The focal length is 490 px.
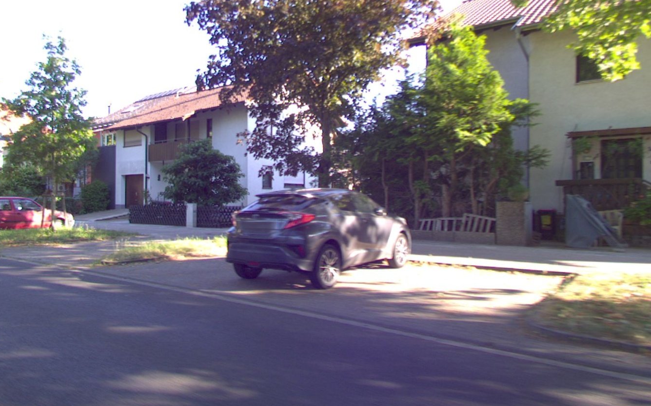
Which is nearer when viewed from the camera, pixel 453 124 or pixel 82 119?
pixel 453 124

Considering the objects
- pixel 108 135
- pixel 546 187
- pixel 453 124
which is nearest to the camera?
pixel 453 124

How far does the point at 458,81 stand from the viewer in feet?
44.3

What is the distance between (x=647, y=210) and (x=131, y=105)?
1442 inches

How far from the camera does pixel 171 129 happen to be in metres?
28.7

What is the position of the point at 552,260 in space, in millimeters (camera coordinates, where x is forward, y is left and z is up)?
(10372, -4431, -1106)

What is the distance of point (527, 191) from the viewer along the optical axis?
13.4 m

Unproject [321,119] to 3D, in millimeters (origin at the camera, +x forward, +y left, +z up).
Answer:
(17522, 176, 2933)

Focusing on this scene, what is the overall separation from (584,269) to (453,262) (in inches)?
84.5

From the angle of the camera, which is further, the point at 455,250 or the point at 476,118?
the point at 476,118

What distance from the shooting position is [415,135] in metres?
13.9

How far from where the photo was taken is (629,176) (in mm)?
13811

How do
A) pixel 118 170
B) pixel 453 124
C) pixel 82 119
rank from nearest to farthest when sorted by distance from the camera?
pixel 453 124, pixel 82 119, pixel 118 170

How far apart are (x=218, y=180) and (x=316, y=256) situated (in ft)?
54.9

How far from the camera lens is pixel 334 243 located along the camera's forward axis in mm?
7759

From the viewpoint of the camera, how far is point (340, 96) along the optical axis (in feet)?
55.0

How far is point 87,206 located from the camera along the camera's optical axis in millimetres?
28822

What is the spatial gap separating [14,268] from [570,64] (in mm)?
16055

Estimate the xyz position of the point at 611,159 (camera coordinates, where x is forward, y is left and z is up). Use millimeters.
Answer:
(15315, -8207, 1258)

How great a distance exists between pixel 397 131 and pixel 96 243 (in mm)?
9595

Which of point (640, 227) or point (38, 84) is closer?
point (640, 227)

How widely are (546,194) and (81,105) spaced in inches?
611

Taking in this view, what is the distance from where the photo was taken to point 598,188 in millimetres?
14373
